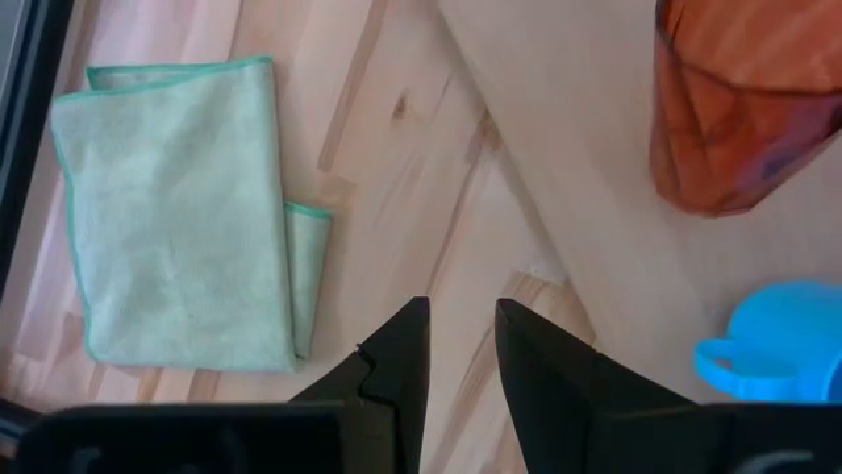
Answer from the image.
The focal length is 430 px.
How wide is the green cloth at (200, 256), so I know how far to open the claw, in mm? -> About 215 mm
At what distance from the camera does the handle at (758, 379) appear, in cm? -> About 22.2 cm
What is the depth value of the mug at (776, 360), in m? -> About 0.236 m
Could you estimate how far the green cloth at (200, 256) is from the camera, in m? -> About 0.343 m
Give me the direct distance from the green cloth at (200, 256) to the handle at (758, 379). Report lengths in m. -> About 0.382 m
